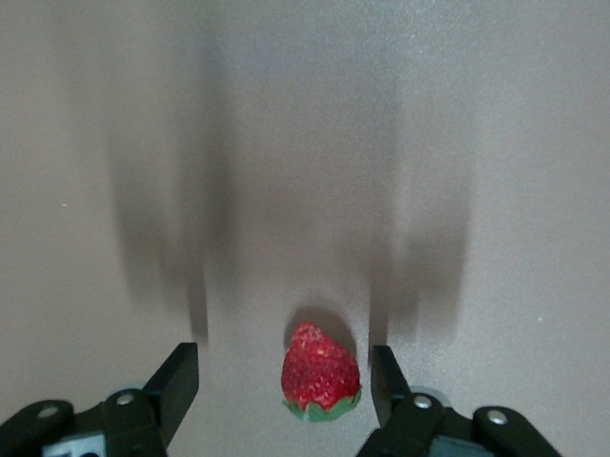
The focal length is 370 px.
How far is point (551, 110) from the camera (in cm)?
12.7
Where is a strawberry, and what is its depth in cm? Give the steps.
Position in the image: (320, 375)
Opposite edges: (320, 329), (320, 420)
Apparent size = 420 − 329 = 91 px
Actual size ≈ 3.3 cm
Depth = focal length × actual size / apparent size = 370 × 3.3 / 91 = 13.4 cm
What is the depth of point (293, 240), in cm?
14.8
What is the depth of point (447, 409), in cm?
11.4
